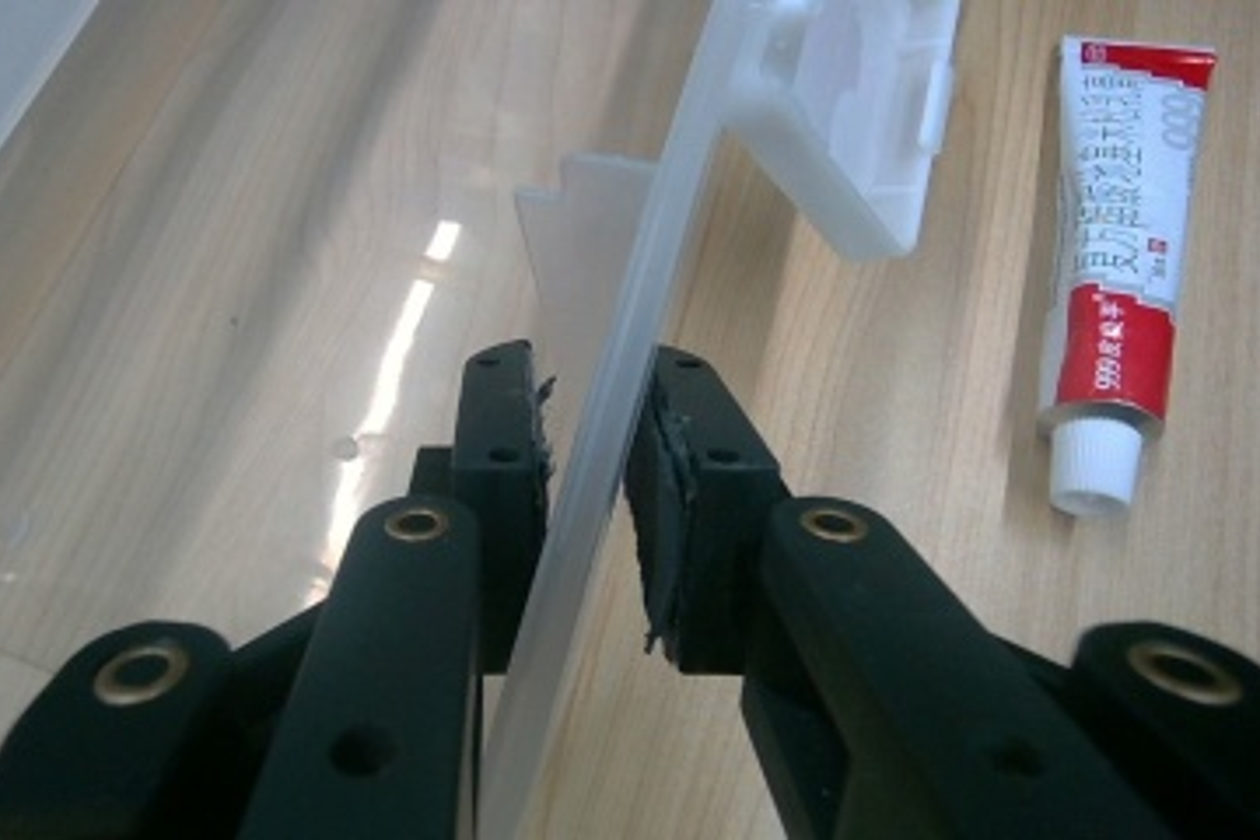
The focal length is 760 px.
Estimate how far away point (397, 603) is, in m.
0.066
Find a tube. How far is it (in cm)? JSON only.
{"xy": [1132, 85], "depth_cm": 18.6}
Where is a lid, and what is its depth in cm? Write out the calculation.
Location: (1097, 446)
Opposite edges: (1095, 418), (1095, 516)
Apparent size = 516 - 418 = 98 px
Actual size ~ 2.0 cm
Distance = focal length * actual size / apparent size = 760 * 2.0 / 98 = 15.5 cm
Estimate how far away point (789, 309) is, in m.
0.188
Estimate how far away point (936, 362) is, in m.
0.179
